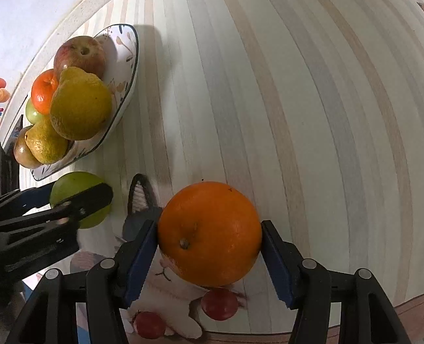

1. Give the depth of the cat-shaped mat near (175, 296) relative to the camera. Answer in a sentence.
I'd say 15.2 cm.
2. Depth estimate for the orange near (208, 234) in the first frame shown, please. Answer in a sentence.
It's roughly 9.0 cm from the lens.
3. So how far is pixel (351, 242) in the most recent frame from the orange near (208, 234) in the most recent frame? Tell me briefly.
Around 9.8 cm.
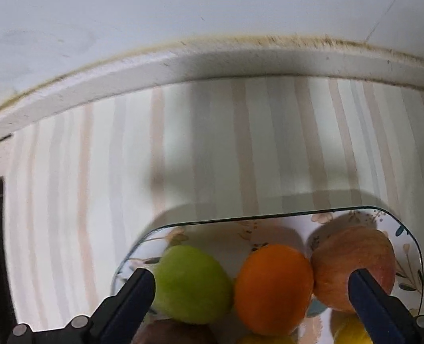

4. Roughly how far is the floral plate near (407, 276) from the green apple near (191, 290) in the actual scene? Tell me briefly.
Straight line: 19.3 cm.
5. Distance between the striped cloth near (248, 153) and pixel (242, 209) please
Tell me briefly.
Close to 5.0 cm.
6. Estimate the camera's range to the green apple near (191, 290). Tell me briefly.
13.9 cm from the camera.
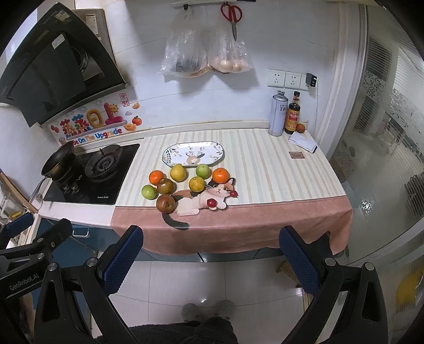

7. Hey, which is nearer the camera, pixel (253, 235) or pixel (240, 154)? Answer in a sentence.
Pixel (253, 235) is nearer the lens.
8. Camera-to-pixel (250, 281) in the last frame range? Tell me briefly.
Looks like 101.3 cm.
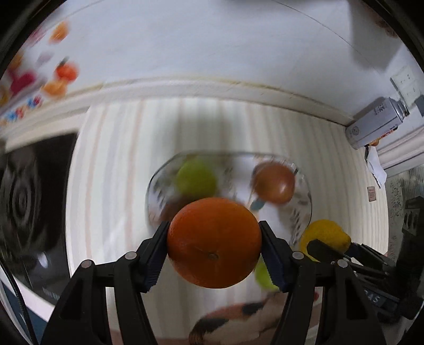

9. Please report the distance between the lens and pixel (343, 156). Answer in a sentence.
I'd estimate 34.5 cm.
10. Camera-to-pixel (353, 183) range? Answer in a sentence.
Its depth is about 33.1 cm.
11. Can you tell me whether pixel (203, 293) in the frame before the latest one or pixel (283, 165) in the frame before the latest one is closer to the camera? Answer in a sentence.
Pixel (283, 165) in the frame before the latest one is the nearer one.
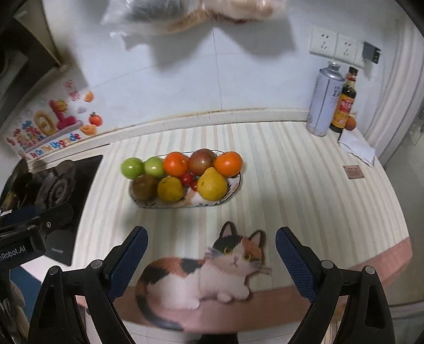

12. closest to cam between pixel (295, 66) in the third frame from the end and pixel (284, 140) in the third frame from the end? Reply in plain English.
Pixel (295, 66) in the third frame from the end, I think.
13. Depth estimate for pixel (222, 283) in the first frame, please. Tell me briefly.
About 9.3 cm from the camera.
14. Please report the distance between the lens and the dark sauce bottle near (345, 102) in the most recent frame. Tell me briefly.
38.8 cm.
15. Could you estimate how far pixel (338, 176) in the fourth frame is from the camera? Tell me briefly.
Roughly 32.2 cm from the viewpoint.
